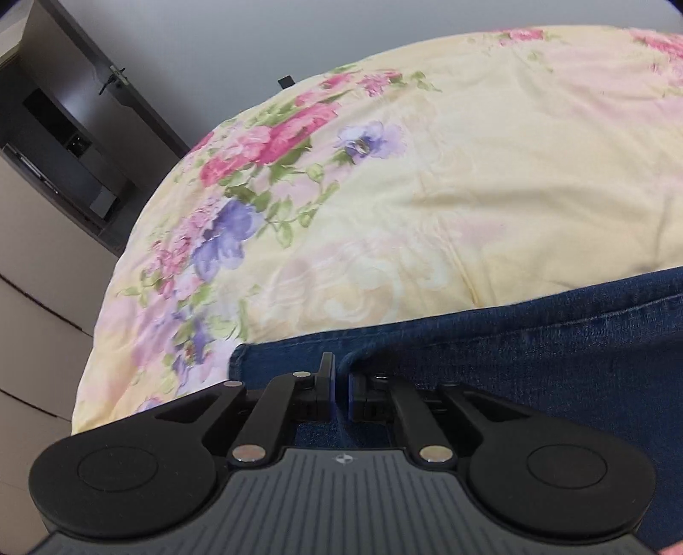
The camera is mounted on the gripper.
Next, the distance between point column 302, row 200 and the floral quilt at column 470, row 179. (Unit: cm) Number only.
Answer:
16.5
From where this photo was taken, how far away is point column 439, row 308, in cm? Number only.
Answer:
20.2
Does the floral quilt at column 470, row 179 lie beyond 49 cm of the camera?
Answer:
no
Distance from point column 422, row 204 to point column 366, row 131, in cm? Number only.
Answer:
14.8
